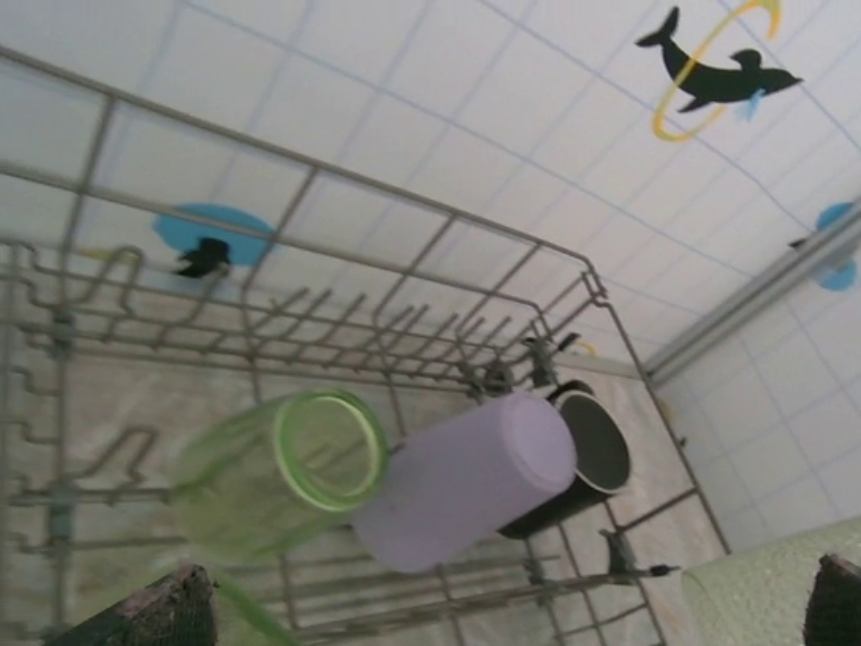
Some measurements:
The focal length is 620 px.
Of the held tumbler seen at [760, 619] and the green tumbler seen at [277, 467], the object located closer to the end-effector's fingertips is the held tumbler.
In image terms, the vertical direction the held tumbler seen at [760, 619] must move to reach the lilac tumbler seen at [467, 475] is up.
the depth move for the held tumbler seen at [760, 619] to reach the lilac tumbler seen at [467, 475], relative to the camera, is farther
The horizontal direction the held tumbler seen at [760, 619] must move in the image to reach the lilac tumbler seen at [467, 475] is left.
